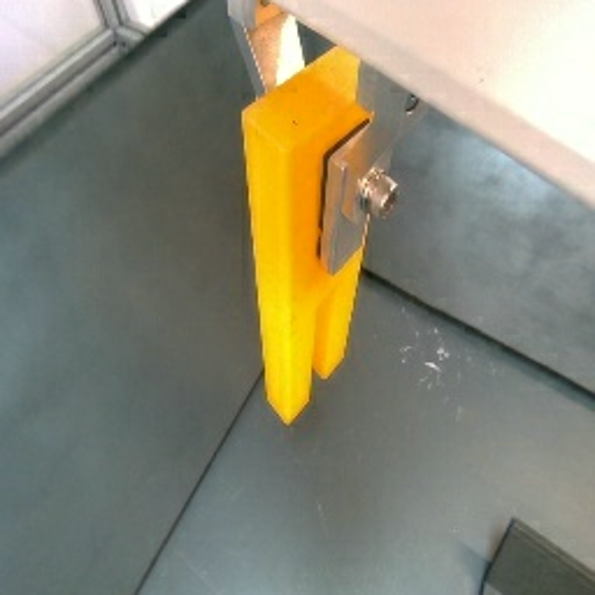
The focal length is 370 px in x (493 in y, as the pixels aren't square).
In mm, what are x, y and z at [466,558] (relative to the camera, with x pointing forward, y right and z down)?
(263, 128, 142)

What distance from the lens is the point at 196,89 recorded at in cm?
30.3

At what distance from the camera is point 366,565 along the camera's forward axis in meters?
0.27

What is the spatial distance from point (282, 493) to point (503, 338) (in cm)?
22.1

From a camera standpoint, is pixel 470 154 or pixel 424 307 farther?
pixel 424 307

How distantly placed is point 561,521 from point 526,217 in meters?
0.18

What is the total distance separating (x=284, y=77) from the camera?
0.13m

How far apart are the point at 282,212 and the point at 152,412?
0.642 feet

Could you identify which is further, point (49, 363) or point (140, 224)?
point (140, 224)

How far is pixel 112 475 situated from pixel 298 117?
0.762ft

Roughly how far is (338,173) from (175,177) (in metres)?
0.21

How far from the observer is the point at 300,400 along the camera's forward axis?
0.23 m

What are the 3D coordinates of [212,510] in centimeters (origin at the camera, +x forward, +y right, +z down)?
(28.8, -6.2, 12.5)

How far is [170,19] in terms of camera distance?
0.29m

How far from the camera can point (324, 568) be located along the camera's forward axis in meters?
0.27

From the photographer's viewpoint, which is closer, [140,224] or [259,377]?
[140,224]

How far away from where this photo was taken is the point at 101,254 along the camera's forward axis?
0.834 feet

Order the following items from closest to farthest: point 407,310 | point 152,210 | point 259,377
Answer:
point 152,210 → point 259,377 → point 407,310

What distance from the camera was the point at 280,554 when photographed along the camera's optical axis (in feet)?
0.89

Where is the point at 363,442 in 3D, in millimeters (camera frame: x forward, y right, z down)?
(304, 61, 90)

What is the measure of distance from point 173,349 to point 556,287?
322 mm

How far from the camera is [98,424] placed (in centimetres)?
24.8

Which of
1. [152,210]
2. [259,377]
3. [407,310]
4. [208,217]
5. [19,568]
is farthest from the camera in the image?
[407,310]
